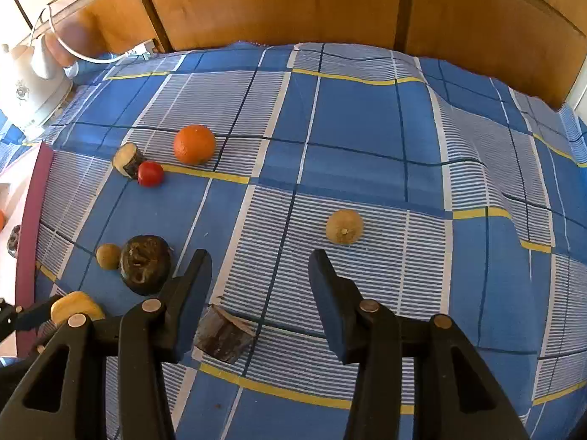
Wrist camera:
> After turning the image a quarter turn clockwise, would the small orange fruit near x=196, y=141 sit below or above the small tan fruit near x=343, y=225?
above
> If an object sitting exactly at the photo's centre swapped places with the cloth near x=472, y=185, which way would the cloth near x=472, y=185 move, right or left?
left
